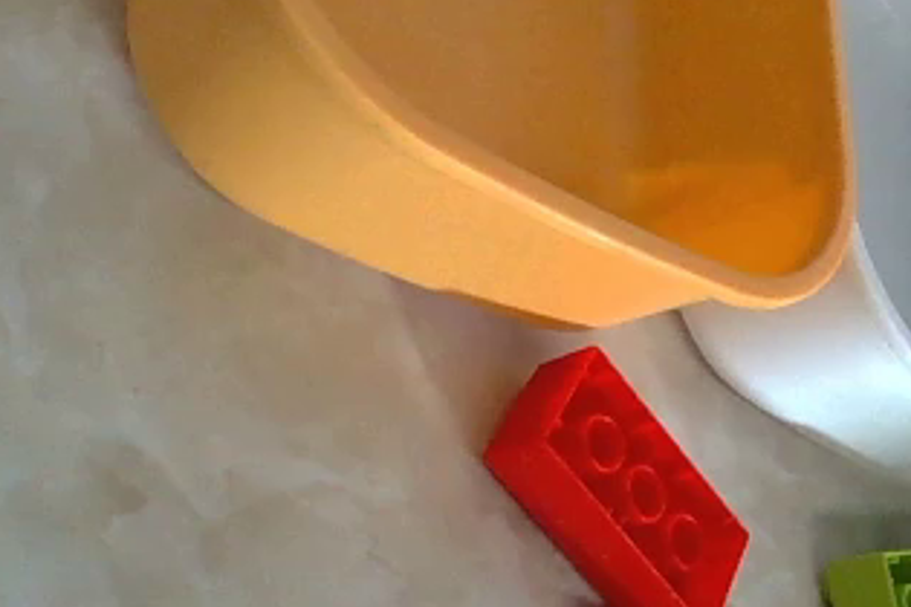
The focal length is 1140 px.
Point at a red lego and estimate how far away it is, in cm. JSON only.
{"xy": [611, 489], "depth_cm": 25.2}
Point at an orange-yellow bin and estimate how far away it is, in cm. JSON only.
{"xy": [319, 56], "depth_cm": 16.6}
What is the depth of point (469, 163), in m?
0.180
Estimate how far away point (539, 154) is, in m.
0.290
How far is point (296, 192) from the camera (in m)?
0.207
